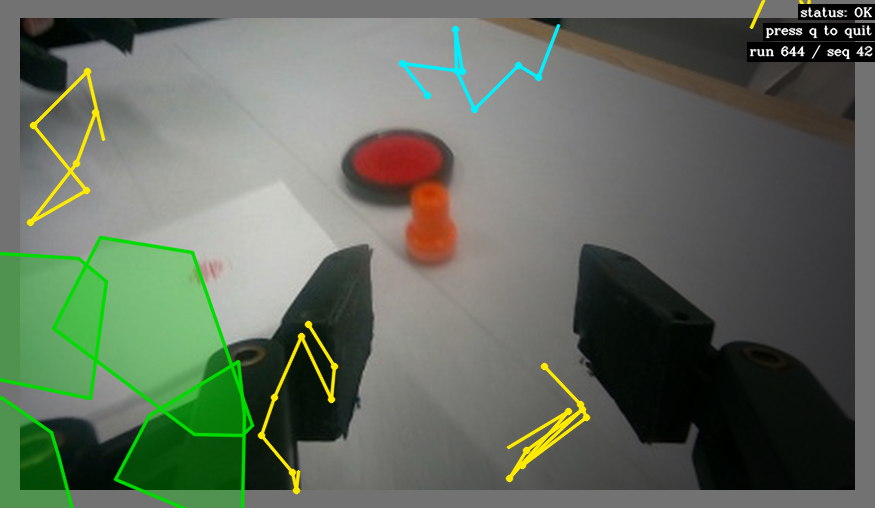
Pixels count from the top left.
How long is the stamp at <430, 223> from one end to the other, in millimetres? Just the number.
41
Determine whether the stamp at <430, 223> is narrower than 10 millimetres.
No.
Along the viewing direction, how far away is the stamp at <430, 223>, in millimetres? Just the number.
203
